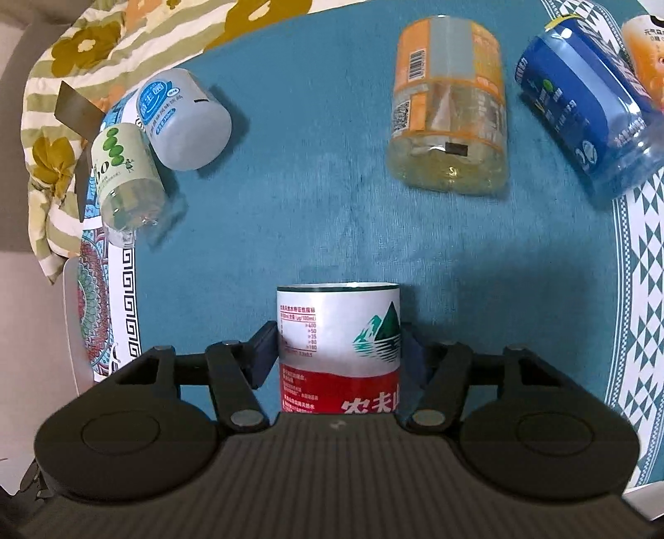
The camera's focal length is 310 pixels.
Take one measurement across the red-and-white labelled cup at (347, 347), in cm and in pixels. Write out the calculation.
Actual span ≈ 4.9 cm
Endpoints: (278, 349), (400, 346)
Span in the image = √((400 - 278)² + (349 - 346)²) = 122 px
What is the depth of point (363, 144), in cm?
18.1
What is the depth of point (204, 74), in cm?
23.8
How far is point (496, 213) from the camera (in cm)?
15.3
